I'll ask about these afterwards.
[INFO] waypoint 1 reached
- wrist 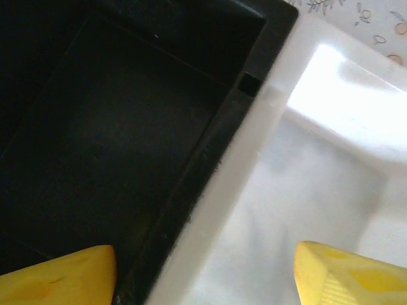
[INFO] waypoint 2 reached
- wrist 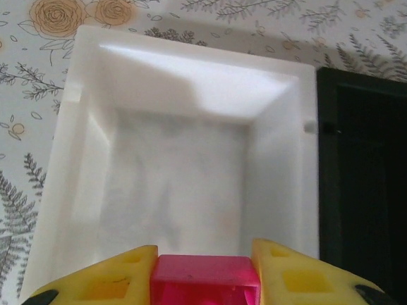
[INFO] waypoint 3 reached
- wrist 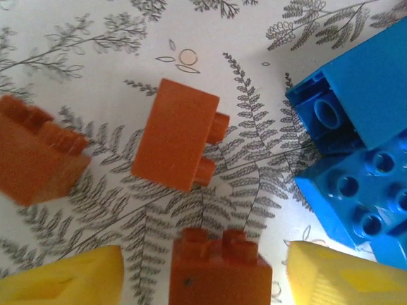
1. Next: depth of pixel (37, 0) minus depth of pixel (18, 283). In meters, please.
0.047 m
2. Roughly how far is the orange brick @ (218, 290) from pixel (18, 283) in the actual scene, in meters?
0.054 m
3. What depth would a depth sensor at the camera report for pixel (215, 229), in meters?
0.114 m
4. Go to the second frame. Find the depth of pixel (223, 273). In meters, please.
0.075 m
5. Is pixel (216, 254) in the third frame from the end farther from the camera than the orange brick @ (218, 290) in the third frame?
Yes
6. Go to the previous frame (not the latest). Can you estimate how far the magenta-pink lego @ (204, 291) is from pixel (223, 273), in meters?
0.007 m
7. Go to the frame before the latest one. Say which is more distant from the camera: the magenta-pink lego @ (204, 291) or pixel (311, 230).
Pixel (311, 230)
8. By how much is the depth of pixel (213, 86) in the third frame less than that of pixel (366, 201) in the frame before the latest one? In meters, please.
0.101 m
